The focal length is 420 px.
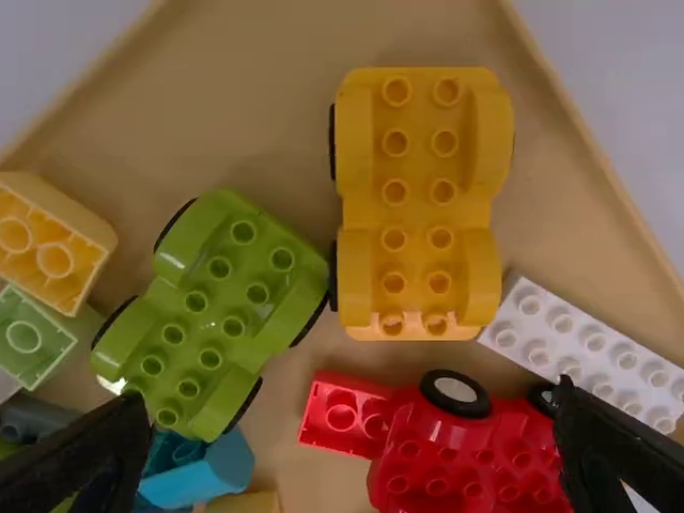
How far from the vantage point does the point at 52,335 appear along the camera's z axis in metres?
0.157

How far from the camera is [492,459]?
0.161 metres

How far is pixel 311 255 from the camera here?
149mm

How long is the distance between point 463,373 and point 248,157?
12.7 centimetres

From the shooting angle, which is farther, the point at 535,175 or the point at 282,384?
the point at 282,384

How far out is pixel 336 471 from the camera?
0.196 m

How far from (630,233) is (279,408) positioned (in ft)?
0.537

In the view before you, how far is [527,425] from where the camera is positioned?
16.3 cm

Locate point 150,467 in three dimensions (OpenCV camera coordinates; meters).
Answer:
(-0.082, 0.084, 0.167)

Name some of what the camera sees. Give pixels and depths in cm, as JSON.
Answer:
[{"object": "small red block", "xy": [344, 416], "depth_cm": 17.7}, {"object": "yellow car", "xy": [420, 203], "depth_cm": 14.2}, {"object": "red car", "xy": [460, 449], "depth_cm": 14.7}, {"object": "white brick", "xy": [587, 346], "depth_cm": 16.8}, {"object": "tray", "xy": [257, 86], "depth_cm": 15.4}, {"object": "green car", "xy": [215, 311], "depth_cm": 15.3}]

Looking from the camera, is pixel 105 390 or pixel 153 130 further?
pixel 105 390

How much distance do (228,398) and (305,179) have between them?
0.289ft

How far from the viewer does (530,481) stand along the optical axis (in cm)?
16.6

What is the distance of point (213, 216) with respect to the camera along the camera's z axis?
143mm

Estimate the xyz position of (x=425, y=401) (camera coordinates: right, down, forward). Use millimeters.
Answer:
(28, 52, 154)

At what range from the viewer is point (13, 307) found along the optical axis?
0.510 feet

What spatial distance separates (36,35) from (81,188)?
0.189 ft

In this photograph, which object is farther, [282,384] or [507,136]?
[282,384]
